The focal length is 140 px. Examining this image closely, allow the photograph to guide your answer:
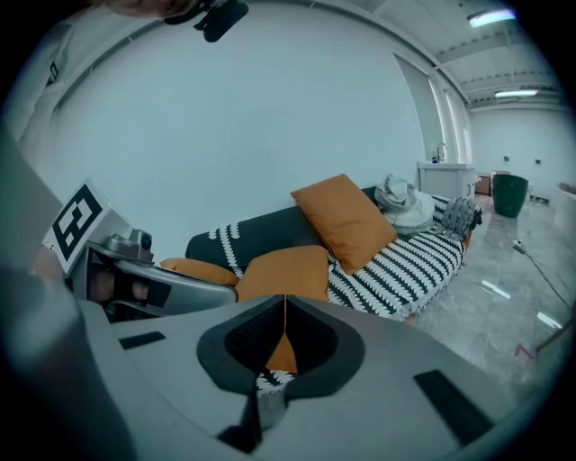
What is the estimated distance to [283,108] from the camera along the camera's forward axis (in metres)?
0.681

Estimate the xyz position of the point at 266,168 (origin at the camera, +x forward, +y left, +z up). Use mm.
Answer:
(757, 128, 353)

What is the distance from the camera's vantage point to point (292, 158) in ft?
2.544

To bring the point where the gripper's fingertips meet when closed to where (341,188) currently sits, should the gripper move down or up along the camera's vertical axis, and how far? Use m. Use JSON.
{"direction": "up", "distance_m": 0.283}

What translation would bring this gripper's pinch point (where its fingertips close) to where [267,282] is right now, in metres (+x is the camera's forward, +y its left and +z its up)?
(0.263, 0.052, -0.099)

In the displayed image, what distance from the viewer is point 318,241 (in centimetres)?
78.0

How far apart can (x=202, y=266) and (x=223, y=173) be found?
512 mm

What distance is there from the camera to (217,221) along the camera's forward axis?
0.758m

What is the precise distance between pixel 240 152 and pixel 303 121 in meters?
0.446

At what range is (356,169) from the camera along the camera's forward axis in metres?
0.894

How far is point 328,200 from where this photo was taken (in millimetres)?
694

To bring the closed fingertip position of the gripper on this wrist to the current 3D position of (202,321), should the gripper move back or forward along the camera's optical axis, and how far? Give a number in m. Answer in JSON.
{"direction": "back", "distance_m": 0.053}

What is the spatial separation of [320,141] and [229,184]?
0.637 m

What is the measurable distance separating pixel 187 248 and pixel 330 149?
1111mm

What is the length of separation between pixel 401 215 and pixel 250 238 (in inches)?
36.14

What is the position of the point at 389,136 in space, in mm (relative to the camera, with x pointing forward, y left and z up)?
(896, -884, 813)

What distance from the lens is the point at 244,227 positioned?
752 millimetres

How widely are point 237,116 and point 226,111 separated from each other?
0.078 metres

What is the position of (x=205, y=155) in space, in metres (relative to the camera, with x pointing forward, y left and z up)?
(0.651, 0.473, 0.420)

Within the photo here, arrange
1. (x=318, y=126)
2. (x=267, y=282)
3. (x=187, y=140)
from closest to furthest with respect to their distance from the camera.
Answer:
1. (x=267, y=282)
2. (x=187, y=140)
3. (x=318, y=126)

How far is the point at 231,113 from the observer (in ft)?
2.041

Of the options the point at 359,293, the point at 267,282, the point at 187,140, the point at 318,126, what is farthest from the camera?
the point at 318,126

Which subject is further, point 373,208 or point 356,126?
point 356,126

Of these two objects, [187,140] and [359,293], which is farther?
[187,140]

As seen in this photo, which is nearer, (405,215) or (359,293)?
(359,293)

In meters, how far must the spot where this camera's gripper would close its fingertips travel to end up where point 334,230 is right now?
0.572

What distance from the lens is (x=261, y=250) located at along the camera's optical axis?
735 millimetres
